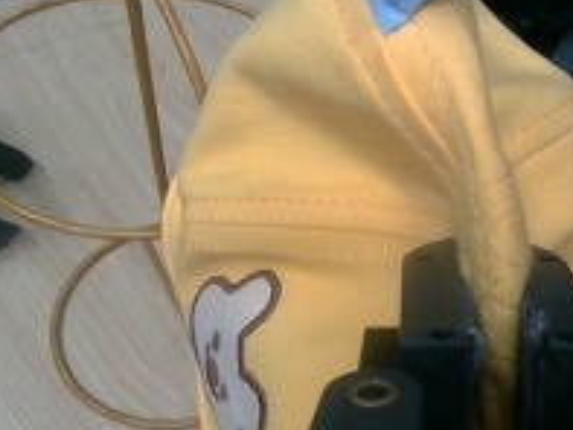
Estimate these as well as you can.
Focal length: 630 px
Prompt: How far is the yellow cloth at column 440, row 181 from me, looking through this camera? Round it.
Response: 11 cm

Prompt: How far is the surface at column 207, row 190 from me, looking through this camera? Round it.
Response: 14 cm

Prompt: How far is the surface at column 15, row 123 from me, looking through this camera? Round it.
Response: 55 cm

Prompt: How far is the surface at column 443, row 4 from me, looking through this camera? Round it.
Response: 10 cm

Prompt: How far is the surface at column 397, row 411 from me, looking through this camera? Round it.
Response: 7 cm

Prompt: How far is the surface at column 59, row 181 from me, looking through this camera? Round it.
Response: 51 cm

